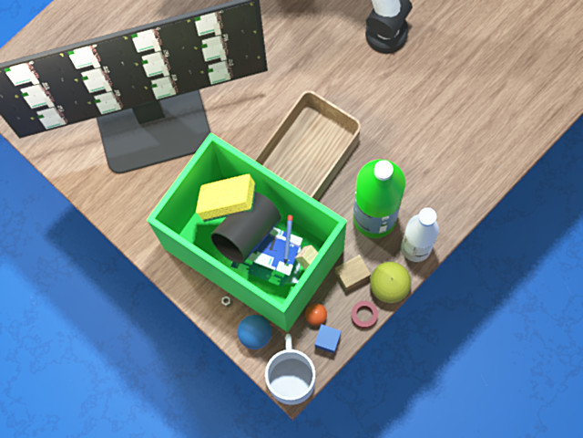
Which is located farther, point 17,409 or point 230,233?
point 17,409

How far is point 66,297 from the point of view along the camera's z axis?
2.722 meters

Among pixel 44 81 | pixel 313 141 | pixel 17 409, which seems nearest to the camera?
pixel 44 81

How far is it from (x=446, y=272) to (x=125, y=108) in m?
1.030

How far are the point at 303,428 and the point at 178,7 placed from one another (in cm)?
106.3

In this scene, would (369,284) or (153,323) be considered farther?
(153,323)

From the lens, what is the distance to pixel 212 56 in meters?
1.954

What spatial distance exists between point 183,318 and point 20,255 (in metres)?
0.460

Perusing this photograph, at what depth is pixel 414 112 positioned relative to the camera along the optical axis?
2.191 meters

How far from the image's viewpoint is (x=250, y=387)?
104.33 inches

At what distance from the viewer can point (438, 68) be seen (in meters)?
2.215

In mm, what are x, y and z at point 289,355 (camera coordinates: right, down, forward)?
(-4, 258, 2016)

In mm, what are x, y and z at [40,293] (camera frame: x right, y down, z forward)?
(-644, 191, 2727)

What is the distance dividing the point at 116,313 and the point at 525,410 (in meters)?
1.052

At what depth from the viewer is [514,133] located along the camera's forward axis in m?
2.173

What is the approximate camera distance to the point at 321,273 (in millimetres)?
2012

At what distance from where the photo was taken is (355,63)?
7.293 ft
